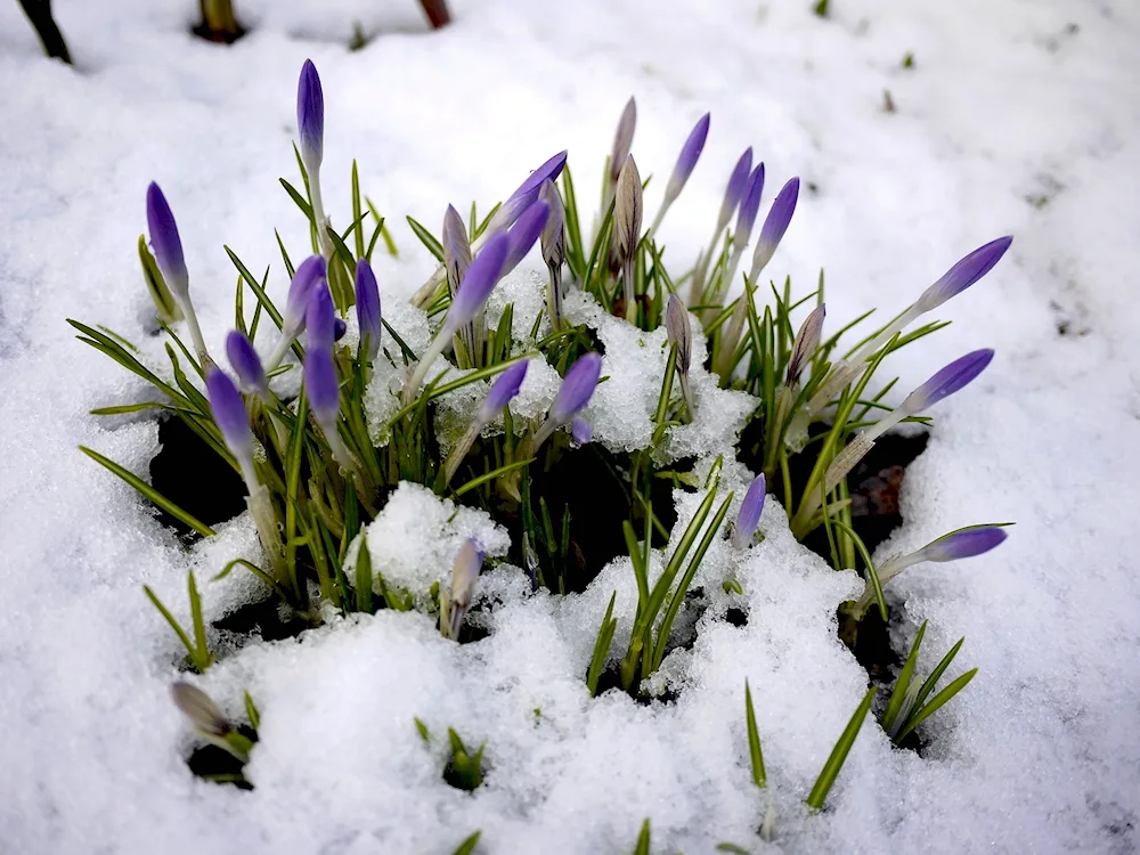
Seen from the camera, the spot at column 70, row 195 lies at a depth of 43.3 centimeters.
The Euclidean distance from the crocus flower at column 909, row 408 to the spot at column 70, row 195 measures 35.0 centimeters.
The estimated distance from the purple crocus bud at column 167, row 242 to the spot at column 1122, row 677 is 33.3 centimeters.
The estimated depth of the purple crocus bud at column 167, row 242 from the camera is 29.8 centimeters.
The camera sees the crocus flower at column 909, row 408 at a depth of 33.0 centimeters.
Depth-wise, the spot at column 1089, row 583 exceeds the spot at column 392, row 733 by 7.6 centimeters.
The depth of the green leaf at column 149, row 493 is 31.6 centimeters.
